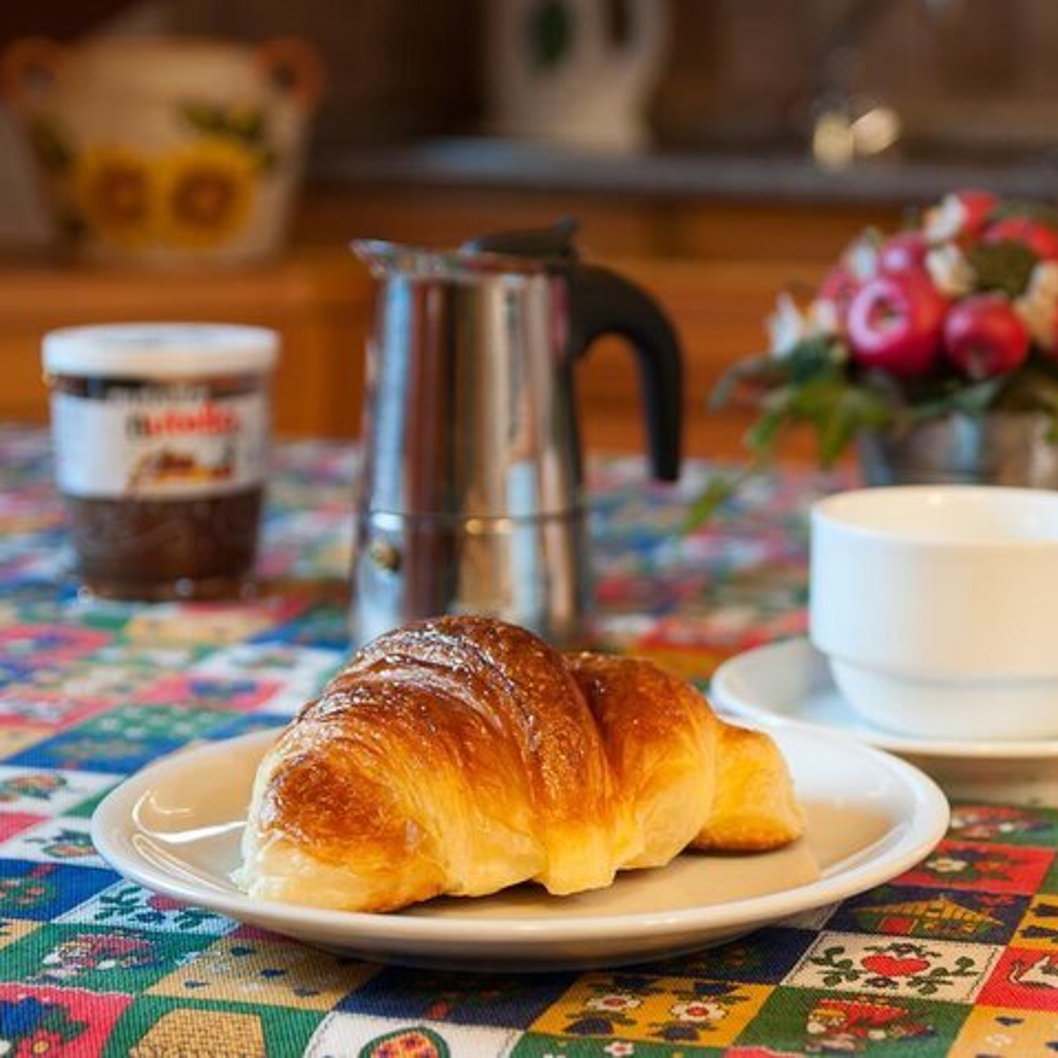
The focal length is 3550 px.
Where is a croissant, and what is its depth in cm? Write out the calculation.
Location: (500, 774)
Edge pixels: (252, 796), (783, 760)
Apparent span = sqrt((783 - 252)^2 + (796 - 760)^2) = 532 px
True span: about 13.0 cm
Depth = focal length * true span / apparent span = 3550 * 13.0 / 532 = 86.7 cm
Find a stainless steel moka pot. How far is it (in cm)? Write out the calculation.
Location: (493, 429)
Edge pixels: (449, 610), (537, 230)
Apparent span = sqrt((537 - 449)^2 + (610 - 230)^2) = 390 px
True span: about 12.4 cm
Depth = focal length * true span / apparent span = 3550 * 12.4 / 390 = 112.9 cm
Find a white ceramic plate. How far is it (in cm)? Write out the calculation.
Location: (524, 917)
Edge pixels: (113, 864), (928, 851)
Apparent span = sqrt((928 - 113)^2 + (864 - 851)^2) = 815 px
True span: about 20.6 cm
Depth = focal length * true span / apparent span = 3550 * 20.6 / 815 = 89.7 cm
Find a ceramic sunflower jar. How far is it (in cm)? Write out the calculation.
Location: (166, 142)
Edge pixels: (20, 127), (301, 157)
Apparent span = sqrt((301 - 20)^2 + (157 - 127)^2) = 283 px
True span: about 16.6 cm
Depth = focal length * true span / apparent span = 3550 * 16.6 / 283 = 208.2 cm
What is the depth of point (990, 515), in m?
1.090
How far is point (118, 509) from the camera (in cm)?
120.6
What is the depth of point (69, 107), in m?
2.037
